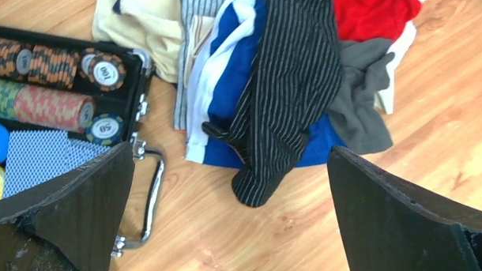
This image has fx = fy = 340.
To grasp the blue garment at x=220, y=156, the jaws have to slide left.
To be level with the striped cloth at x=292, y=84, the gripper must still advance 13.8 cm.
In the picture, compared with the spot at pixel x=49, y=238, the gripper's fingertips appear higher.
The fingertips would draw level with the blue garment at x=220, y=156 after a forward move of 11.4 cm.
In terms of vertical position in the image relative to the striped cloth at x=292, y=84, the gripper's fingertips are further down.
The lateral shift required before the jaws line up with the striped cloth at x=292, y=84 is 5.6 cm right.
